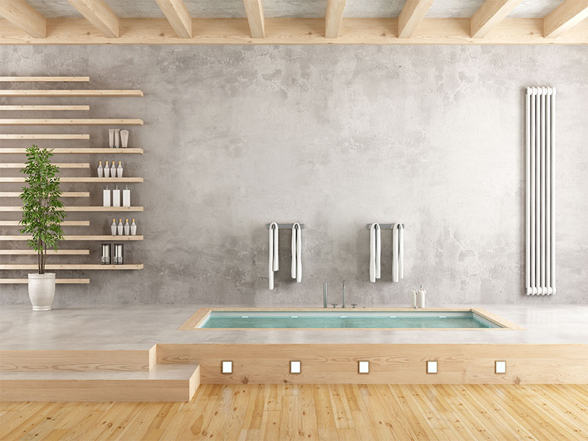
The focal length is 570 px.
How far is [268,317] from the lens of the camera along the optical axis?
218 inches

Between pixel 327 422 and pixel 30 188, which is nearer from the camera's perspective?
pixel 327 422

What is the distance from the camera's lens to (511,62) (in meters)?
6.09

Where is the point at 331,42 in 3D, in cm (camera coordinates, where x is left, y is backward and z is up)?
(-40, -598, 187)

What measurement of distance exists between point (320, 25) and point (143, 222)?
2.81 m

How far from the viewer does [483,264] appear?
6098 millimetres

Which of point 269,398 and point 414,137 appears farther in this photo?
point 414,137

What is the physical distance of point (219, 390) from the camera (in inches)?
158

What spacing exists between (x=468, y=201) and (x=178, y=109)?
10.7ft

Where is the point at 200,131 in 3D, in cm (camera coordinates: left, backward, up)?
(100, -608, 95)

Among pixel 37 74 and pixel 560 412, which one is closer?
pixel 560 412

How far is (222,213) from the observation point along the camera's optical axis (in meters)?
6.09

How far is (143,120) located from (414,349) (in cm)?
374

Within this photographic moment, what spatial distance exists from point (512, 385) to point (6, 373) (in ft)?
11.7

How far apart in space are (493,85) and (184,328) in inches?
161

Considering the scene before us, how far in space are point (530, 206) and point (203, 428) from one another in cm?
433

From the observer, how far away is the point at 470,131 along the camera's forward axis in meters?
6.10

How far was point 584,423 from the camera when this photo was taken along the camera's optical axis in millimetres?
3357

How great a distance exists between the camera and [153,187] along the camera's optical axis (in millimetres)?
6090

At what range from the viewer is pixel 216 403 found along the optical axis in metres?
3.72

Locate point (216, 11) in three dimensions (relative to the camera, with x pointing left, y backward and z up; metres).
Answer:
(0.79, -5.81, 2.14)
